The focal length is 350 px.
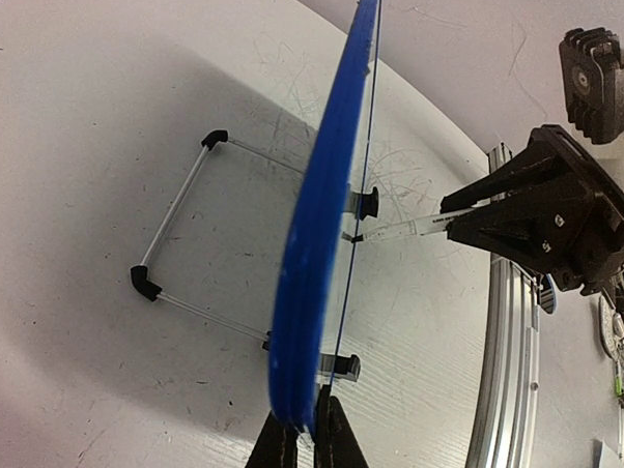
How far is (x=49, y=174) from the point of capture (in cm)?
20.9

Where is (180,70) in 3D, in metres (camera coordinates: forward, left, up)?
(0.322, 0.136, 0.169)

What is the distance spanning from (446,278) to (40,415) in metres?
0.39

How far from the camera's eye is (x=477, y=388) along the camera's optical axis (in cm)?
32.6

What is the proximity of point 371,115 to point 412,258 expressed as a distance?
212mm

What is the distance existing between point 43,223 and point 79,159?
60 millimetres

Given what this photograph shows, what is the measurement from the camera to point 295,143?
0.35 meters

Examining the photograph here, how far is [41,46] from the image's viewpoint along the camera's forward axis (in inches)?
9.69

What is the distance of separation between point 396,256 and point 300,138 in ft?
0.52

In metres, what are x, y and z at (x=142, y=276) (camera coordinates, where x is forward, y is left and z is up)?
(0.213, 0.111, -0.028)

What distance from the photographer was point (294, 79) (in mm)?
410

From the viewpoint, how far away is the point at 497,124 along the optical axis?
0.59 m

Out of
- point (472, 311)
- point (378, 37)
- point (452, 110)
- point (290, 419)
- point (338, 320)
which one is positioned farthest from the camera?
point (452, 110)

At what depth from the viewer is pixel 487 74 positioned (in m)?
0.53

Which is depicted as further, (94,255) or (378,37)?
(378,37)

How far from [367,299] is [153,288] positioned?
0.18 metres

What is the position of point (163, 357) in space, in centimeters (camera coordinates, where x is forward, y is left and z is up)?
(20.0, 9.4, -7.8)

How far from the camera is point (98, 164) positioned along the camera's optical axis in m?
0.23

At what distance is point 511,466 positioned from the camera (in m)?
0.28

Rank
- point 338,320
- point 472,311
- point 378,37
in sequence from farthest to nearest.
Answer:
point 378,37 → point 472,311 → point 338,320

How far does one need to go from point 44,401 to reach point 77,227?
0.12 meters

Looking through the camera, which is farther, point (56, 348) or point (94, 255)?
point (94, 255)
